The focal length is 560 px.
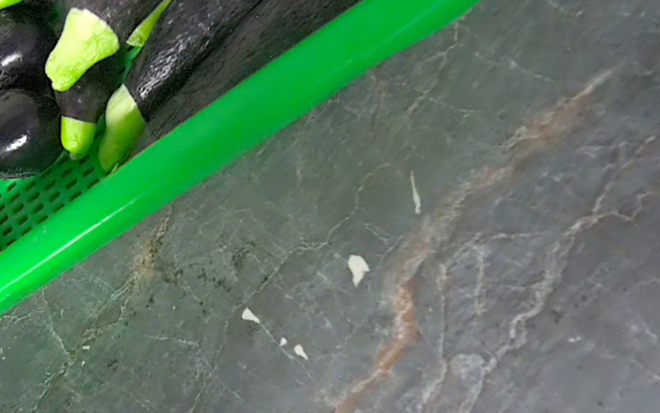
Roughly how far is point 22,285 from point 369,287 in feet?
0.427

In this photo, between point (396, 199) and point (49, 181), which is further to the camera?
point (49, 181)

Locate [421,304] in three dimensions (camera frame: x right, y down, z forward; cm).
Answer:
(3.0, 3.4, 22.4)

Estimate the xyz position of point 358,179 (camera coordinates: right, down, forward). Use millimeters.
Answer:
(8, -10, 235)

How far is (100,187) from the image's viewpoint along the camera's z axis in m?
0.152

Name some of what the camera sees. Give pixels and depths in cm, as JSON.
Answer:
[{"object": "table", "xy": [595, 367], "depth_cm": 21.3}]

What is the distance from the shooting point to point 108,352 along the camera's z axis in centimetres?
24.6

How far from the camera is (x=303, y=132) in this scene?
24.2 centimetres

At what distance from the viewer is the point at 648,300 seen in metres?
0.213

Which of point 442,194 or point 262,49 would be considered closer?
point 262,49

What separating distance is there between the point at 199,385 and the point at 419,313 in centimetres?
9.4

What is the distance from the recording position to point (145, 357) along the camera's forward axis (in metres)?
0.242

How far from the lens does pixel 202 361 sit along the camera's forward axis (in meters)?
0.237

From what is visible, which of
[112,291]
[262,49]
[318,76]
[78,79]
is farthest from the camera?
[112,291]

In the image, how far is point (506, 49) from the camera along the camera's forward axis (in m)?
0.232

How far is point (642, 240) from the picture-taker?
0.216m

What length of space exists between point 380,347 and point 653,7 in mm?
138
